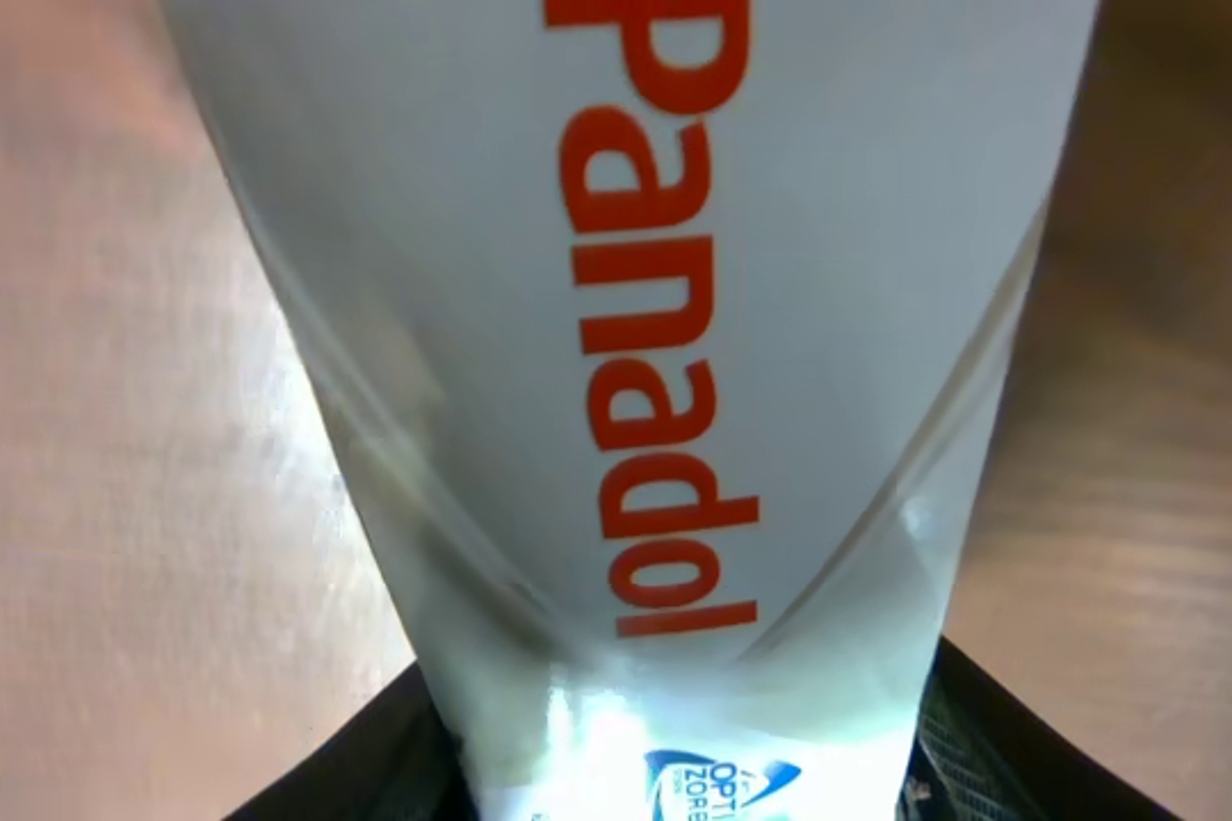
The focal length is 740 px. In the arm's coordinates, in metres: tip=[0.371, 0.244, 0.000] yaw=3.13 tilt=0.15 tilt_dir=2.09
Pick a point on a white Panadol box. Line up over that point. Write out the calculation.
White Panadol box: at (630, 343)
Spot straight below the gripper: (664, 616)
Offset right in the picture ≈ -0.004 m
Offset up in the picture ≈ 0.054 m
Picture right, in the arm's axes = (cos(yaw), sin(yaw)) = (cos(3.13), sin(3.13)) = (-1.000, 0.012)
Picture up, in the arm's axes = (-sin(yaw), cos(yaw)) = (-0.012, -1.000)
Move = offset right × picture right + offset up × picture up = -0.004 × (-1.000, 0.012) + 0.054 × (-0.012, -1.000) = (0.003, -0.054) m
Target = tip + move = (0.371, 0.244) + (0.003, -0.054) = (0.374, 0.190) m
Distance to move = √(0.003² + (-0.054)²) = 0.054 m
Lined up to begin with (within 0.02 m)? 0.054 ≥ 0.02, so no
